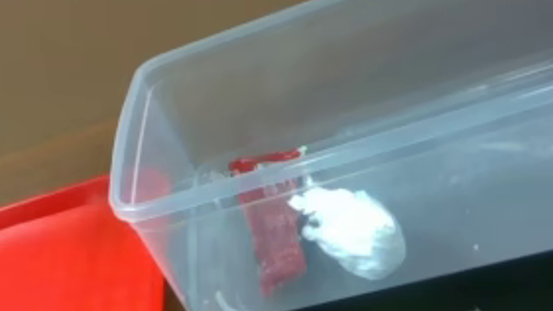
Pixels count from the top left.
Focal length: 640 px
Operator: Estimate the camera's range to the red tray seen at column 12, row 286. Round it.
Robot: 44 cm, roughly.
Operator: What's the distance from my viewpoint to the spot at column 463, row 284? Round it.
Robot: Maybe 29 cm.
Operator: Estimate how far from the lens the spot at column 536, row 111 is. Round it.
Robot: Somewhere near 28 cm.
Operator: depth from camera for the spot at column 347, row 136
Round it.
Robot: I'd say 47 cm.
